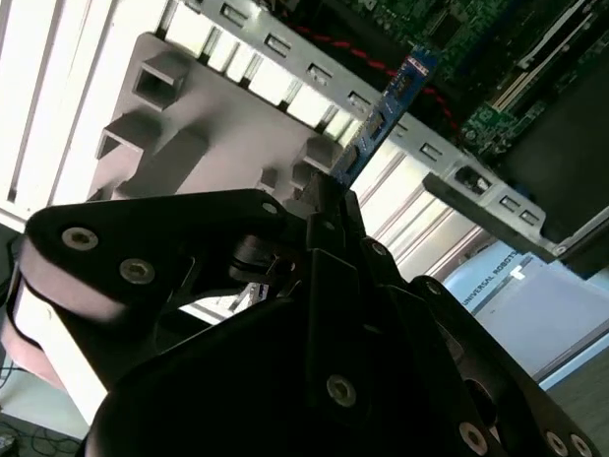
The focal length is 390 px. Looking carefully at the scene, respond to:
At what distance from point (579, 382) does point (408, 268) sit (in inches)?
75.87

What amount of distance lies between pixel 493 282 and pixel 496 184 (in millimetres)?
233

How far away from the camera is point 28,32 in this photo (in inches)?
12.97

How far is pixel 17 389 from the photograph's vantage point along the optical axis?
1832 millimetres

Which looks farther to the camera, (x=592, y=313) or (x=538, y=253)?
(x=592, y=313)

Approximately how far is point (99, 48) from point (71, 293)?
342 mm

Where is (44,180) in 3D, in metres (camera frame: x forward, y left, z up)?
(0.409, 0.277, 0.051)

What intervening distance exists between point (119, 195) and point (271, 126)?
0.160 metres

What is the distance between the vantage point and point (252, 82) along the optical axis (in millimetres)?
343

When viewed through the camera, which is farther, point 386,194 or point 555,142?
point 386,194

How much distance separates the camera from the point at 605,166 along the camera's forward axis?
0.246m

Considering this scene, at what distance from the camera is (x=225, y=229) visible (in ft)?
0.332

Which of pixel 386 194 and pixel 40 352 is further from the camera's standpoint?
pixel 386 194

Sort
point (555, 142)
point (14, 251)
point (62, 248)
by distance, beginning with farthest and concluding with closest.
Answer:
point (14, 251) → point (555, 142) → point (62, 248)

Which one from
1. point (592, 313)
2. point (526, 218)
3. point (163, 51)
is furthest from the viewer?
point (592, 313)

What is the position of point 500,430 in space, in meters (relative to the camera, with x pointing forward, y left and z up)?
(0.093, -0.047, -0.048)

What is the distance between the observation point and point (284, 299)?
9.0 cm

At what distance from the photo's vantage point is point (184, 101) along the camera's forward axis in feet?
1.147

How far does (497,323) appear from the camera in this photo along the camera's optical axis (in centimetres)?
44.2

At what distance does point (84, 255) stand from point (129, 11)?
323 mm

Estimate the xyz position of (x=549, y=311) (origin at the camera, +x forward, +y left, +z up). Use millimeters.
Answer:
(437, -276, -94)

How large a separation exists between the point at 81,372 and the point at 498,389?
9.5 cm

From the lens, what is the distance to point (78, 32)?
32.8cm
